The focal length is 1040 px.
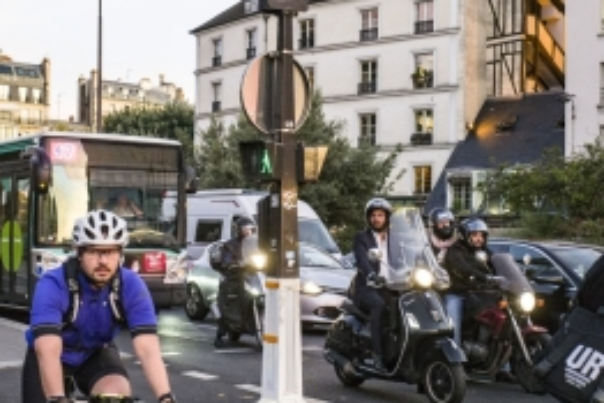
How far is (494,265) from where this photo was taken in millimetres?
10813

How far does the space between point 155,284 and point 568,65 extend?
3000 cm

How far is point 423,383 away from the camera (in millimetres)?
9611

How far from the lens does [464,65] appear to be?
4934 cm

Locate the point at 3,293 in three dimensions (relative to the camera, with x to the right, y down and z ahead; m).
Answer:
(-5.14, 1.58, 17.57)

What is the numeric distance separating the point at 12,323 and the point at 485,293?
8464 millimetres

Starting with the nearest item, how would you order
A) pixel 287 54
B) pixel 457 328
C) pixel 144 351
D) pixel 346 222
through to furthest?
pixel 144 351 < pixel 287 54 < pixel 457 328 < pixel 346 222

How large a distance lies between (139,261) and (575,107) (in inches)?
1170

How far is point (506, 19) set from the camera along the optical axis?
50.8 meters

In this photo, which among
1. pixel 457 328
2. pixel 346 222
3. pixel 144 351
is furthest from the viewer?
pixel 346 222

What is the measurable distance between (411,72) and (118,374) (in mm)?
47483

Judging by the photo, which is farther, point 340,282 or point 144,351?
point 340,282

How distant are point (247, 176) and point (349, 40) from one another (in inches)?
1795

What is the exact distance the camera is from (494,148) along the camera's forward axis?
151 ft

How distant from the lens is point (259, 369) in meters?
11.9

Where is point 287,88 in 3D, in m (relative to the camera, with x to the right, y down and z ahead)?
(-0.13, -0.93, 8.71)

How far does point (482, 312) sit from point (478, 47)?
41.3 m

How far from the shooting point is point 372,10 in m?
52.7

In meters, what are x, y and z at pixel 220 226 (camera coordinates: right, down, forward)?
(-1.58, 0.49, 19.90)

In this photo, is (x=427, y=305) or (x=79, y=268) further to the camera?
(x=427, y=305)

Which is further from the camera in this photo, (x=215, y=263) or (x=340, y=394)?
(x=215, y=263)

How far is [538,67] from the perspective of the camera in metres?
51.3

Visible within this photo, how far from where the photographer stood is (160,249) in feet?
57.5
